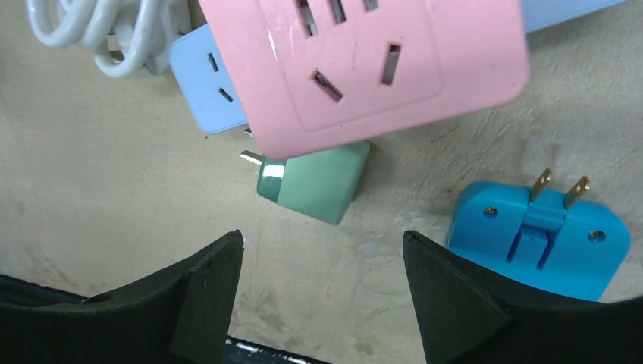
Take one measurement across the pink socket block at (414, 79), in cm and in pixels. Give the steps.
True span ~ 6.0 cm
Opposite edges: (231, 79), (528, 79)
Span in the image = 528 - 231 = 297 px
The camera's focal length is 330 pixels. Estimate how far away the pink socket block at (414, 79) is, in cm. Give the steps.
Distance from the camera = focal length * true span / span in the image = 330 * 6.0 / 297 = 6.7 cm
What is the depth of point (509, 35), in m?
0.05
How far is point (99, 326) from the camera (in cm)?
5.6
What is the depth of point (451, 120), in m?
0.15
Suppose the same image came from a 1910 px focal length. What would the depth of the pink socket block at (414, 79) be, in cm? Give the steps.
Distance from the camera = focal length * true span / span in the image = 1910 * 6.0 / 297 = 38.6 cm
